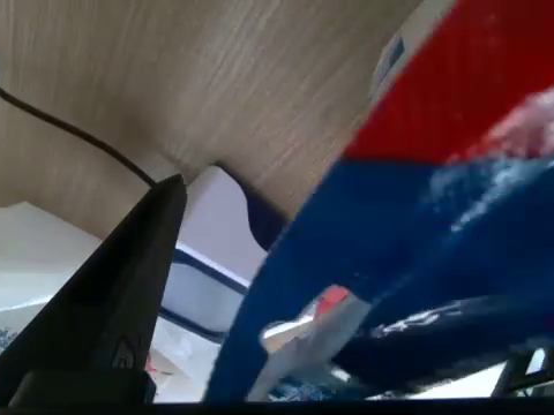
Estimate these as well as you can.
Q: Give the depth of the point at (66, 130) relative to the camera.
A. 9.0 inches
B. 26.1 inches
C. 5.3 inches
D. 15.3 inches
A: A
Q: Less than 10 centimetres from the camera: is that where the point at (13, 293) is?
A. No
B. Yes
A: A
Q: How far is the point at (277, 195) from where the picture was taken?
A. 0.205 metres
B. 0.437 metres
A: A
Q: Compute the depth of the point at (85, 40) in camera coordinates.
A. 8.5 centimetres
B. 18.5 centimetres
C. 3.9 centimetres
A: B
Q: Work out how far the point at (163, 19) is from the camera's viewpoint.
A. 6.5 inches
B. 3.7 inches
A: A
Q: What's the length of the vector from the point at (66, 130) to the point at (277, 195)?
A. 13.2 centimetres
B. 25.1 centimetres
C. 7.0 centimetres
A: A
